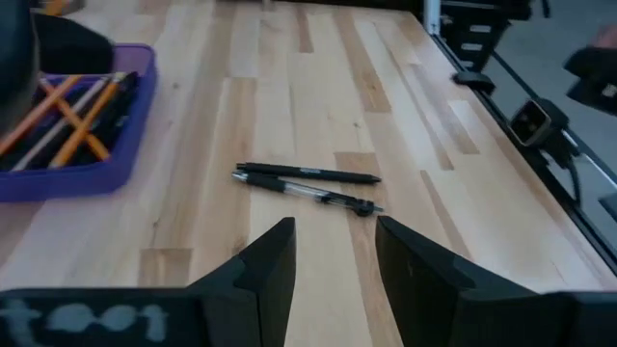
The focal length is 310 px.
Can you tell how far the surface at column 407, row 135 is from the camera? approximately 38.1 centimeters
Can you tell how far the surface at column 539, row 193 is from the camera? approximately 33.8 centimeters
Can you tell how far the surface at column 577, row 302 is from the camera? approximately 3.7 centimeters
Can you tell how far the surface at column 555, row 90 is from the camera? approximately 218.8 centimeters
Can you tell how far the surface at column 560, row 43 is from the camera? approximately 276.1 centimeters
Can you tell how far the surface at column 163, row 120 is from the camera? approximately 35.1 centimeters
